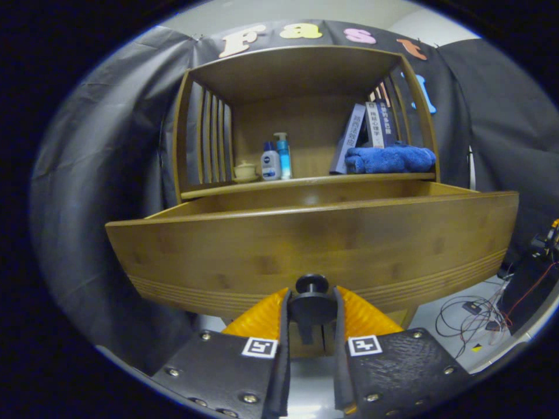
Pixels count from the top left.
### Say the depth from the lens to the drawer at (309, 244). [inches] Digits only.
5.7

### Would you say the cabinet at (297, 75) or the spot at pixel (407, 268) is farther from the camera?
cabinet at (297, 75)

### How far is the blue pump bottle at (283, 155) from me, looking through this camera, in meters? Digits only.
0.595

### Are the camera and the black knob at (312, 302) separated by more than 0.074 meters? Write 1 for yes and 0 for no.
1

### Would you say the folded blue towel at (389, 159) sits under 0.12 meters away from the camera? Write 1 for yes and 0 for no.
0

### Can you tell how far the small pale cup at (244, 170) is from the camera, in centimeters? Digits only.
59.2

